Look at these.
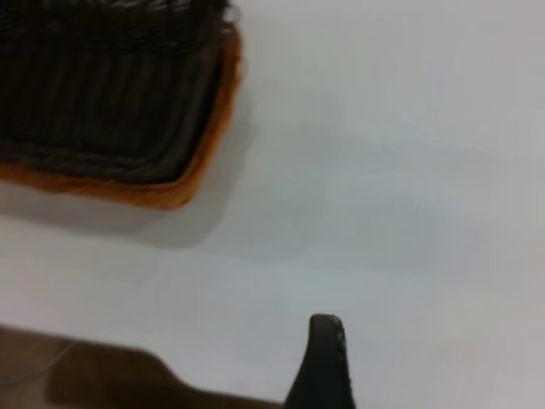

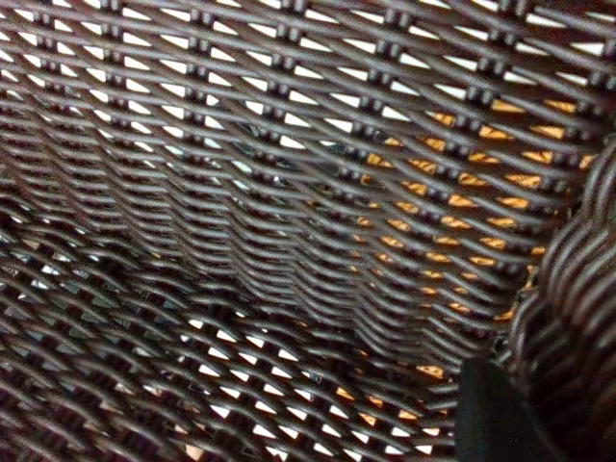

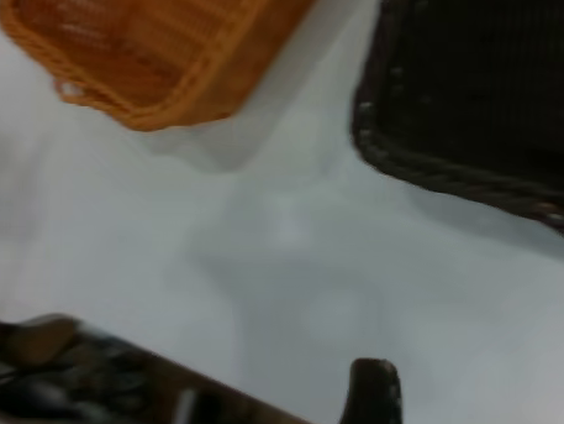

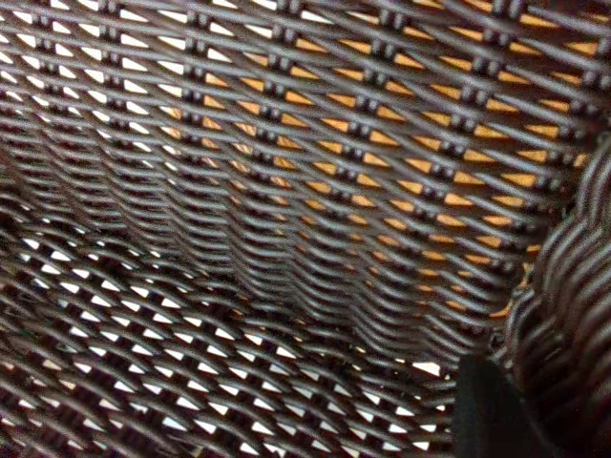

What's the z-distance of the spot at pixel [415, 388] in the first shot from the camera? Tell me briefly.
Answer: 49.7 cm, roughly.
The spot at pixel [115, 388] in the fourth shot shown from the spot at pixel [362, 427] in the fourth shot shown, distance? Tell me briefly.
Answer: About 8.4 cm.
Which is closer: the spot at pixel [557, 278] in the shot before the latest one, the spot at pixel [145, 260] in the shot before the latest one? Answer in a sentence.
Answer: The spot at pixel [557, 278] in the shot before the latest one is closer to the camera.
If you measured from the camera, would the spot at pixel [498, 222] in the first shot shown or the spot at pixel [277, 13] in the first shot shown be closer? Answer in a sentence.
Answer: I'd say the spot at pixel [498, 222] in the first shot shown.
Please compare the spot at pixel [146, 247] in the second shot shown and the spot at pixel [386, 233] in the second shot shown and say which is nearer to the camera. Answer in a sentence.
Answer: The spot at pixel [386, 233] in the second shot shown is nearer.
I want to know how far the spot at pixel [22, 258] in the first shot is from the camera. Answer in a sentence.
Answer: Its depth is about 55.2 cm.
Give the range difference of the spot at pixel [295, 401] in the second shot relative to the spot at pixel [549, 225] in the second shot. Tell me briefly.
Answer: Estimated 4.6 cm.
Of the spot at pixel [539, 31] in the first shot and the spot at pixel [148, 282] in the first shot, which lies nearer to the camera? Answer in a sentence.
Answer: That's the spot at pixel [148, 282] in the first shot.
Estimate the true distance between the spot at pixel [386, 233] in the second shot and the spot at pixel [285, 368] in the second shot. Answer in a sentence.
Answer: My estimate is 6.3 cm.
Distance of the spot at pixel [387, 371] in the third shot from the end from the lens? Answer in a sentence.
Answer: It's roughly 19.1 cm from the lens.
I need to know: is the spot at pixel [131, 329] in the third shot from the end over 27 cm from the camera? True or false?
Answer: false
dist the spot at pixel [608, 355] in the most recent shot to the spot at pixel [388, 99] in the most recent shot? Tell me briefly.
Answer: 7.9 cm
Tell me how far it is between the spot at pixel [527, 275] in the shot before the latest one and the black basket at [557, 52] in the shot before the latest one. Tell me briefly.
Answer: Around 15.2 cm.
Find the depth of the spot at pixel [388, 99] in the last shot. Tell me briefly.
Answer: About 15.1 cm.
